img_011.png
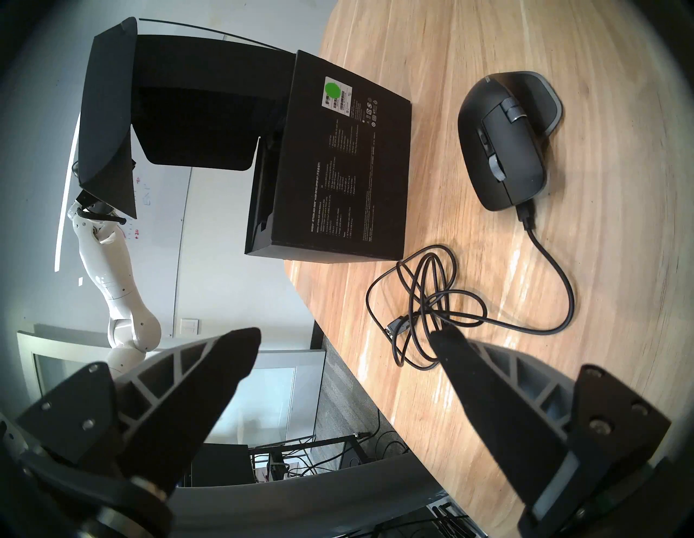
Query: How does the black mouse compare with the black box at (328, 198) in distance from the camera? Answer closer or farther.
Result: closer
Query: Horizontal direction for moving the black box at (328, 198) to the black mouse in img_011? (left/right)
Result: right
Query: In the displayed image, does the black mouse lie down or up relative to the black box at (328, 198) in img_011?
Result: up
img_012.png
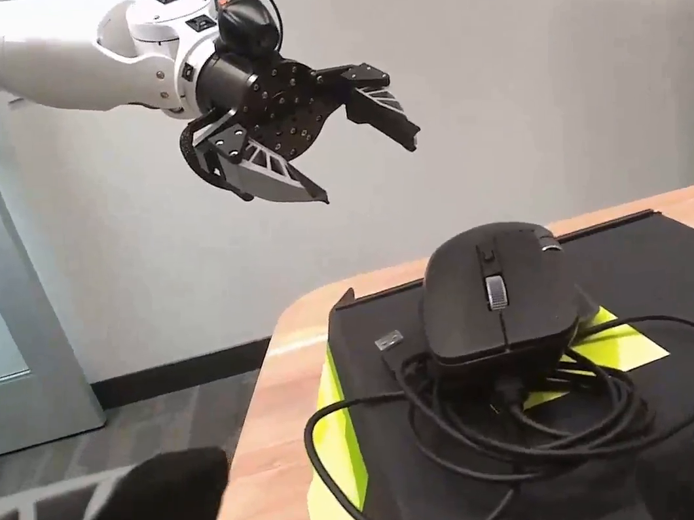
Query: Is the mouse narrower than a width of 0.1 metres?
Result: Yes
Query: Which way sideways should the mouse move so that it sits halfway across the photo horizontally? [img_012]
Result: left
